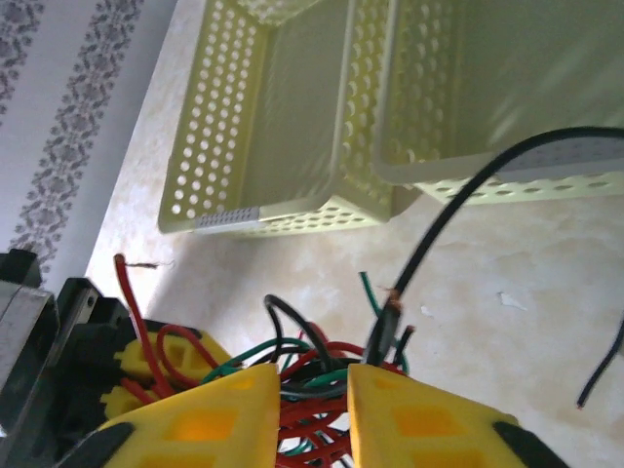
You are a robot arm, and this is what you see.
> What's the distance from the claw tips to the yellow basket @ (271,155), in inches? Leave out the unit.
13.2
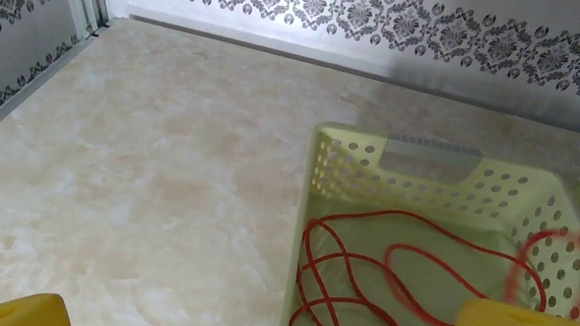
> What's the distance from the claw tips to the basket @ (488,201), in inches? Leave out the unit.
13.0
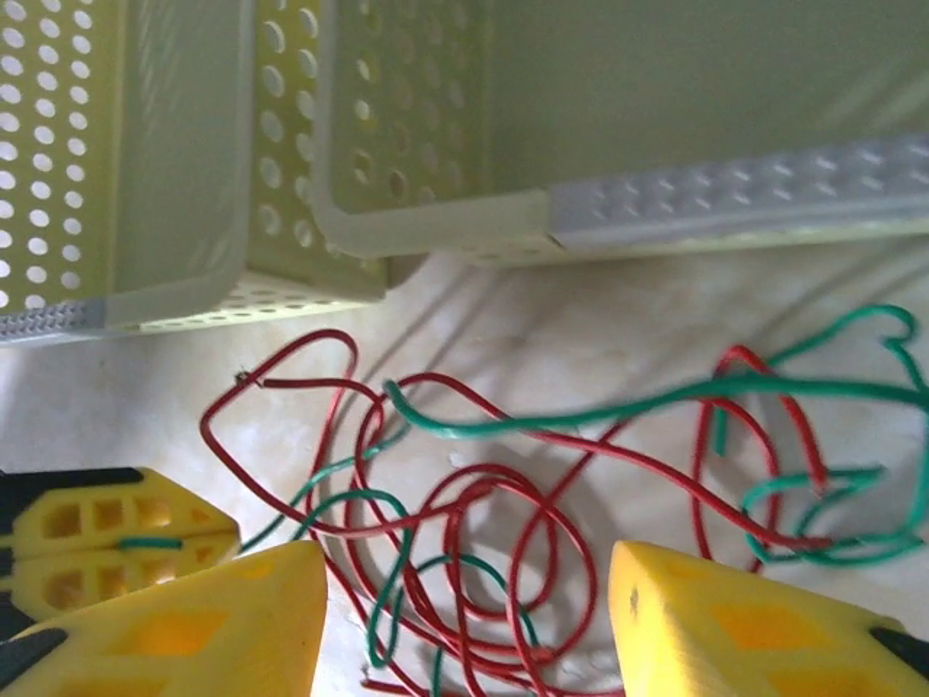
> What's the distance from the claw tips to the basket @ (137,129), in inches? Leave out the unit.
13.2
